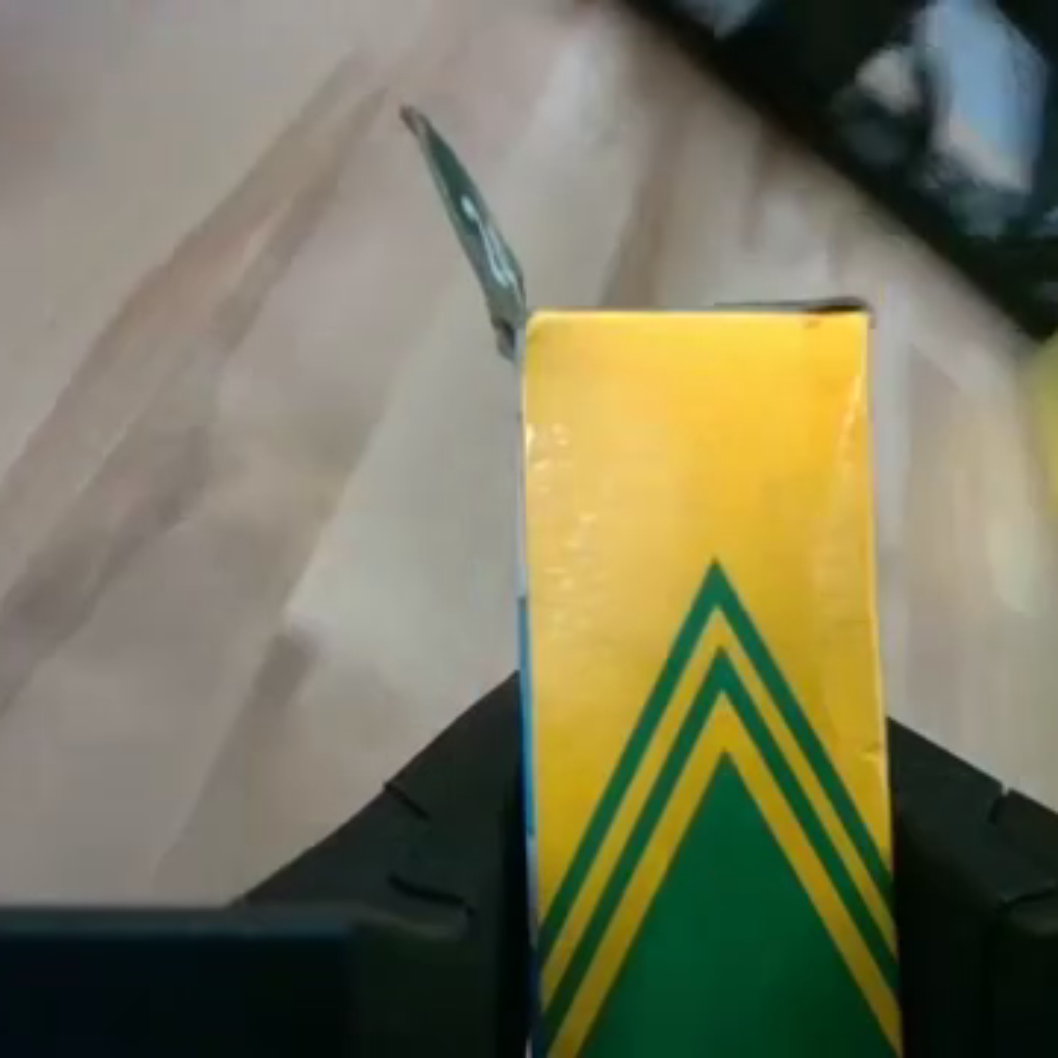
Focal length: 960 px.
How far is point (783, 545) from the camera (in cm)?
6.8
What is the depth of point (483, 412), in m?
0.247
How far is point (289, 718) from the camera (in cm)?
18.2
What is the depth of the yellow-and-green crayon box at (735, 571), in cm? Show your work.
Physical span ≈ 2.5 cm
Opposite edges: (522, 601), (872, 553)
Apparent span = √((872 − 522)² + (601 − 553)²) = 353 px
Depth = focal length × physical span / apparent span = 960 × 2.5 / 353 = 6.8 cm
